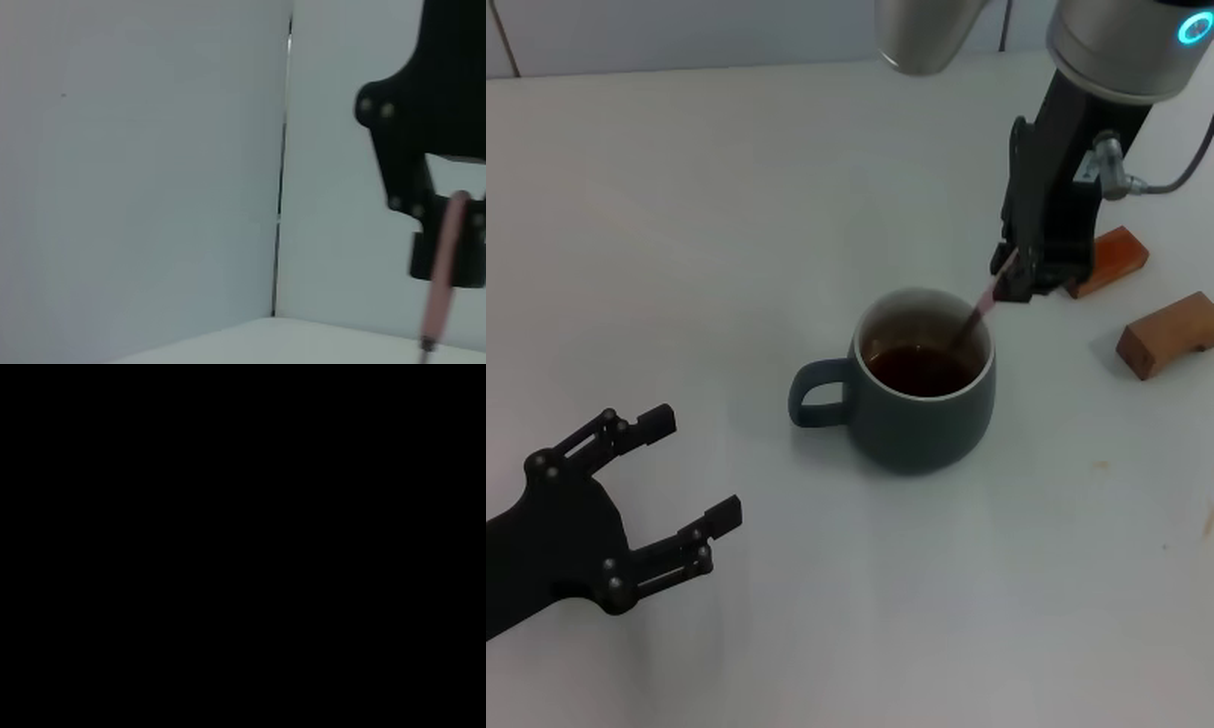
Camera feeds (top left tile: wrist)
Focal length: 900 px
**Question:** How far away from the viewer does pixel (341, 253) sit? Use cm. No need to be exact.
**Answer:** 89cm

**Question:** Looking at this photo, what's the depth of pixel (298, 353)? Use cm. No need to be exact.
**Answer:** 78cm

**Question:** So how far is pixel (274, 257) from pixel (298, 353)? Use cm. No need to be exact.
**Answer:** 16cm

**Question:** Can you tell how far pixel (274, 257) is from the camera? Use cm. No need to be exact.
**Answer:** 92cm

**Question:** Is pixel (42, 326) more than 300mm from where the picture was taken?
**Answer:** Yes

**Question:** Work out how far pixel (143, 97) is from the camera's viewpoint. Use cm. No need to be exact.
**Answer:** 72cm

